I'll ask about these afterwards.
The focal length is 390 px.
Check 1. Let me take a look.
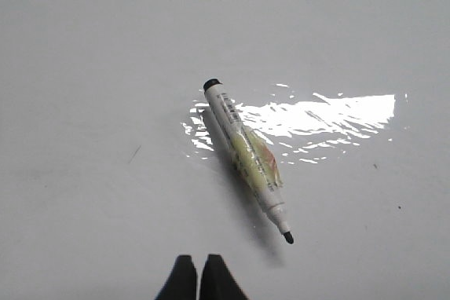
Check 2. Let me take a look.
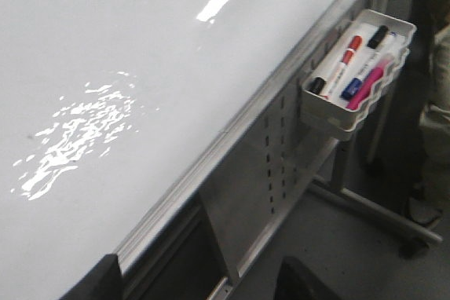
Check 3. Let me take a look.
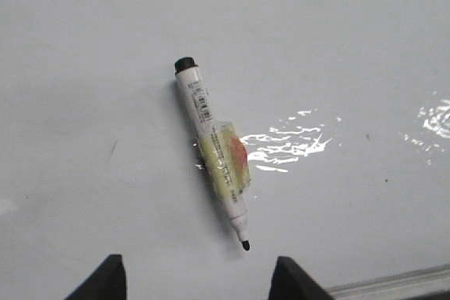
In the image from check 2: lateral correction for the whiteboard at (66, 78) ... 94mm left
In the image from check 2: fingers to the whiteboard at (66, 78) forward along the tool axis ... 194mm
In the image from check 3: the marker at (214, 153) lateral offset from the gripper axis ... 12mm right
